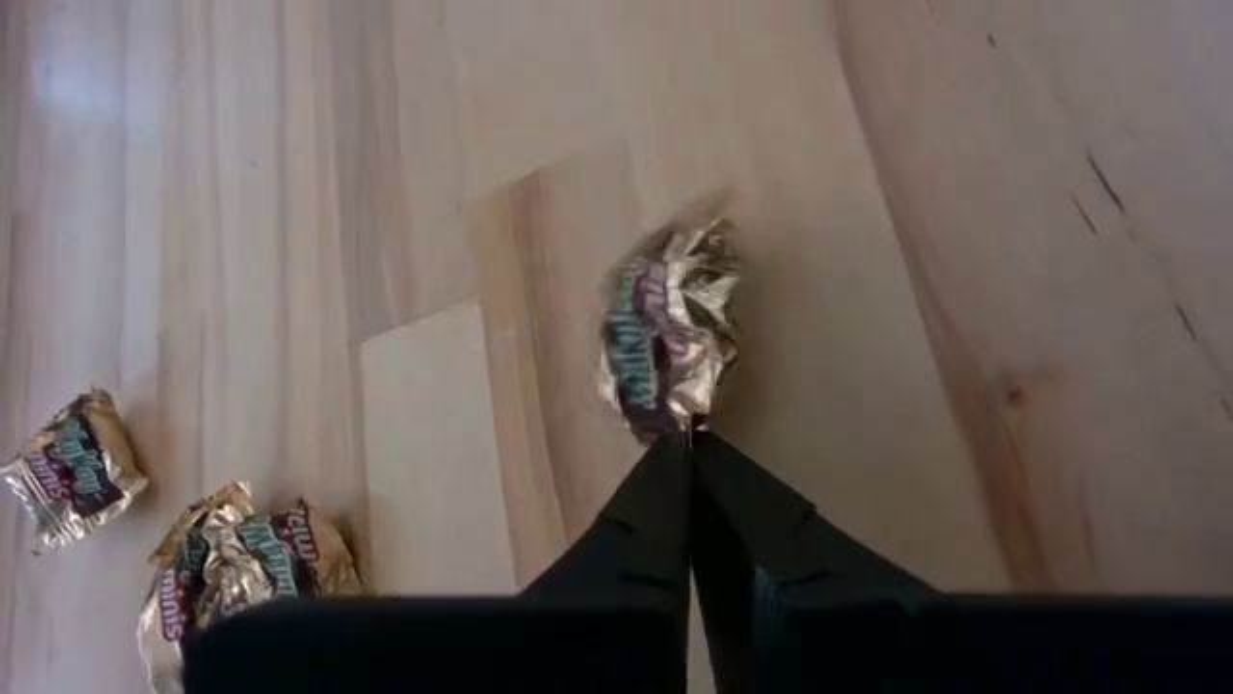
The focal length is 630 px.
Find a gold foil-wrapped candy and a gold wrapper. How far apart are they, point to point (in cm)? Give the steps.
Gold foil-wrapped candy: pixel (671, 330), depth ~ 11.1 cm
Gold wrapper: pixel (679, 419), depth ~ 10.9 cm
Difference across the image ~ 1.6 cm
Depth difference = 11.1 - 10.9 = 0.2 cm
Straight-line distance = sqrt(difference across the image**2 + depth difference**2) = sqrt(1.6**2 + 0.2**2) = 1.6 cm
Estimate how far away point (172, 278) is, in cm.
21.7
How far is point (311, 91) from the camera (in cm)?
19.8
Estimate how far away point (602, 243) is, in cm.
14.0
